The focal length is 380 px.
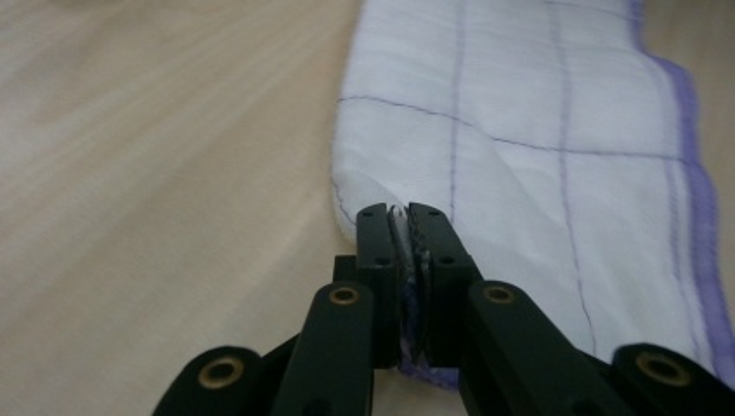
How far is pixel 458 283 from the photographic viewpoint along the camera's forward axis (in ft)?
0.24

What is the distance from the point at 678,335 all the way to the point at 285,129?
136 mm

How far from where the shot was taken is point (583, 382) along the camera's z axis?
0.161ft

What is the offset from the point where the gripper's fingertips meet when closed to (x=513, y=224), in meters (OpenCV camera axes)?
(0.034, -0.001, 0.001)

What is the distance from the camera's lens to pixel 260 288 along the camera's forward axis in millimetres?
111

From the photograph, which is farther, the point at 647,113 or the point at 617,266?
the point at 647,113

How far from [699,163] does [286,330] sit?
0.18 metres

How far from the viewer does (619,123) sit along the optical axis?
0.16 metres

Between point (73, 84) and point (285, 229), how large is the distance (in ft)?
0.33

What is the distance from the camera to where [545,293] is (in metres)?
0.10

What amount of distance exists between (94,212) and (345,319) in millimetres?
98

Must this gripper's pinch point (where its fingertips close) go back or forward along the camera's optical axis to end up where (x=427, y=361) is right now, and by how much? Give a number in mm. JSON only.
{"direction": "back", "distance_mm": 28}

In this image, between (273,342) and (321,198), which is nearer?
(273,342)

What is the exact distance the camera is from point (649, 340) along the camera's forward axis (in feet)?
0.32

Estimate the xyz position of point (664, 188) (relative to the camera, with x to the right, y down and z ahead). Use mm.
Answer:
(111, -7, 138)

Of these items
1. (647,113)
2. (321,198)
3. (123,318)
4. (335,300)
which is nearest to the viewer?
(335,300)

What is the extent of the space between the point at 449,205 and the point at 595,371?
0.07 m

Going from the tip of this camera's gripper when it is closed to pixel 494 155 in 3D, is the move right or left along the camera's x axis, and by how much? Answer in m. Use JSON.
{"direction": "right", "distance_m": 0.037}

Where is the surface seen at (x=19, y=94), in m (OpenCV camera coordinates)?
(-0.125, -0.041, 0.135)

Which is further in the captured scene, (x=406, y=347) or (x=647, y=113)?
(x=647, y=113)

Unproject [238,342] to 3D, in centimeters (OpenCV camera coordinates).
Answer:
(-3.5, 3.7, 10.2)

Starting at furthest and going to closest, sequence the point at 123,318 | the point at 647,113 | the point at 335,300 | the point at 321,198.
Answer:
the point at 647,113 > the point at 321,198 > the point at 123,318 > the point at 335,300

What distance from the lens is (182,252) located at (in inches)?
4.45

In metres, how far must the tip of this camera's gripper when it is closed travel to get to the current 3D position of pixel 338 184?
0.03

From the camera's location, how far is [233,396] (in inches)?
2.04

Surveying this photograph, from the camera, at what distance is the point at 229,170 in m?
0.13

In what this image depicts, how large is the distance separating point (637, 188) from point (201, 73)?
0.564 feet
